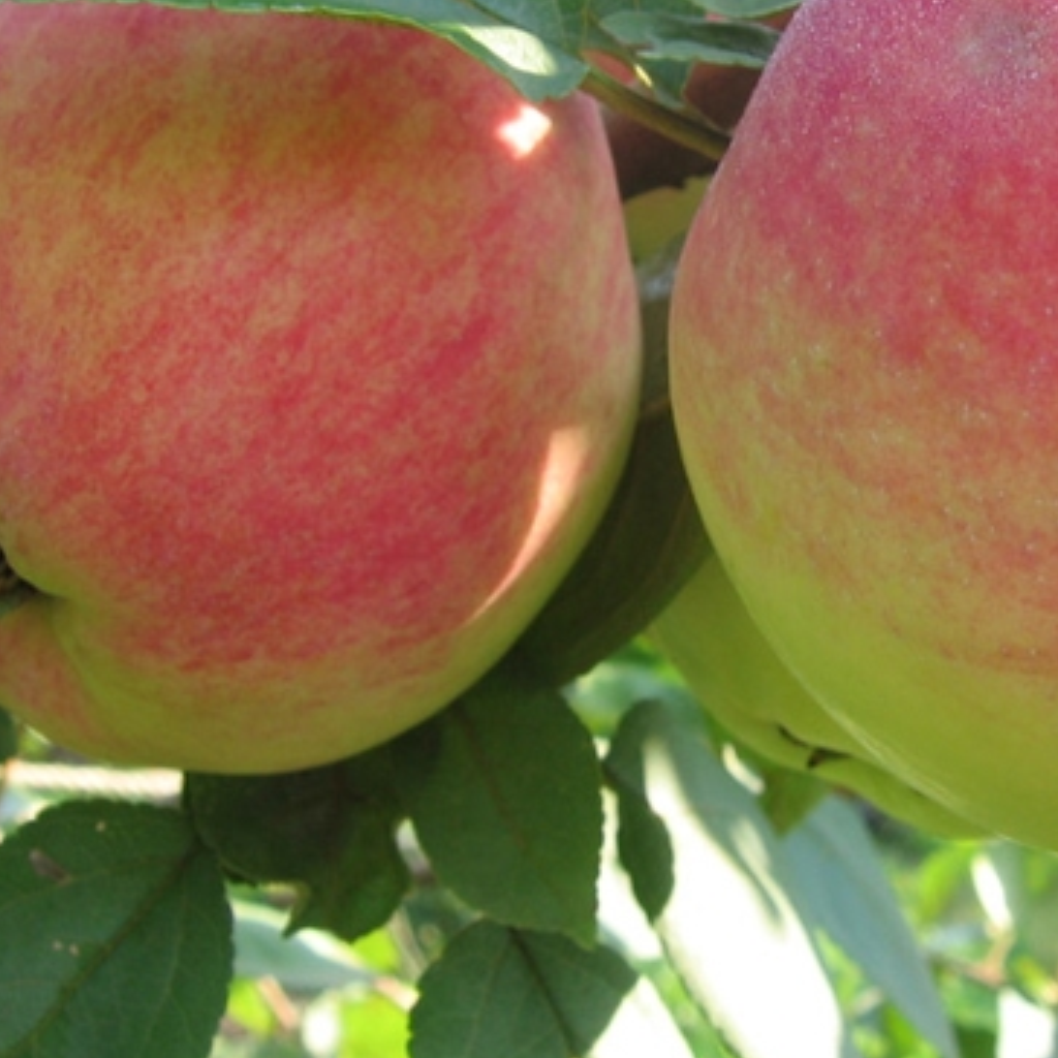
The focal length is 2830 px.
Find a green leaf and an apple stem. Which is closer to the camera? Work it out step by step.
Green leaf: pixel (751, 940), depth: about 27.5 cm
Apple stem: pixel (658, 114), depth: about 23.5 cm
Compare the depths: 23.5 < 27.5
Closer: apple stem
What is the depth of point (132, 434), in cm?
20.7
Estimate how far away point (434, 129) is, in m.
0.215
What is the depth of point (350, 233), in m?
0.212
